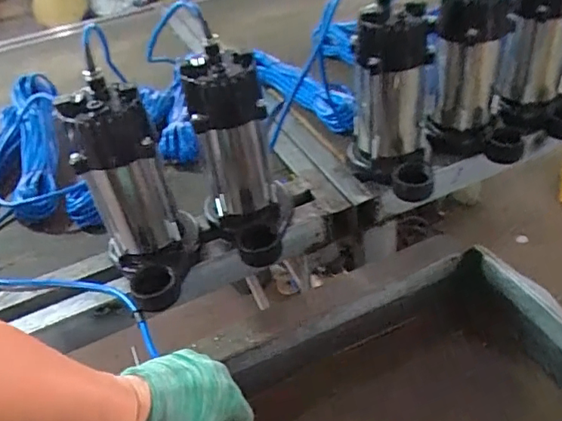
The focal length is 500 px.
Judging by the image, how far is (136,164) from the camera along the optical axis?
539 millimetres

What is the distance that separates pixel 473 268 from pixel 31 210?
64.9 centimetres

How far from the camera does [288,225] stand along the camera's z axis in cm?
69.9

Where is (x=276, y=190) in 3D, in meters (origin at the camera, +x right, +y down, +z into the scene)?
(-0.006, -0.027, 0.677)

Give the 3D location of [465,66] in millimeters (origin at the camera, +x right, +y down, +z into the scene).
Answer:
(268, -210, 727)

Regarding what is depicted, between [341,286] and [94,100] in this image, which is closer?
[94,100]

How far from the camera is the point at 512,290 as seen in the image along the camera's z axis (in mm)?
596

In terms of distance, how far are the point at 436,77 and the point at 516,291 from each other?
343 mm

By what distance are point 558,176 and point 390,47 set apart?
59.39 inches

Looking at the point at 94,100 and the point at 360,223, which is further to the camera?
the point at 360,223

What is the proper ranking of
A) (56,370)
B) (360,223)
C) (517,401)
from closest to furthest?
(56,370) < (517,401) < (360,223)

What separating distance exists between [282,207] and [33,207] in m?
0.390

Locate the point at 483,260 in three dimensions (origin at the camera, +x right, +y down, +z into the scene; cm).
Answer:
(25.5, 6.3, 63.4)

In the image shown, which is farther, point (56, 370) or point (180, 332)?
point (180, 332)

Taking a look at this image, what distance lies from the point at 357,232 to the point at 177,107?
0.400 m

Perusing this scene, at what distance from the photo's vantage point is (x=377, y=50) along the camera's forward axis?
2.076 ft

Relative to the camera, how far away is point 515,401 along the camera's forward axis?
60.1 cm

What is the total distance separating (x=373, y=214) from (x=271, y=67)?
1.192 ft

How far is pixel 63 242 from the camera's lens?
77.0cm

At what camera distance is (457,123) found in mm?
765

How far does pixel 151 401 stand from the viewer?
0.427 metres

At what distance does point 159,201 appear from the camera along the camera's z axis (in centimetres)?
60.6

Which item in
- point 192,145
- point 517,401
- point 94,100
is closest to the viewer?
point 94,100
